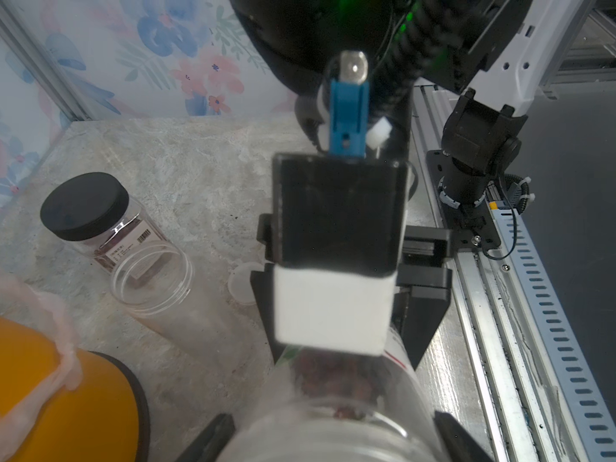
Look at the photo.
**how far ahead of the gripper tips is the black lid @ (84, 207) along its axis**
The black lid @ (84, 207) lies ahead of the gripper tips, along the gripper axis, by 24.7 cm.

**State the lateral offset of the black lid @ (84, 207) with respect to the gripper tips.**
The TCP must translate sideways to align with the black lid @ (84, 207), by 27.7 cm left.

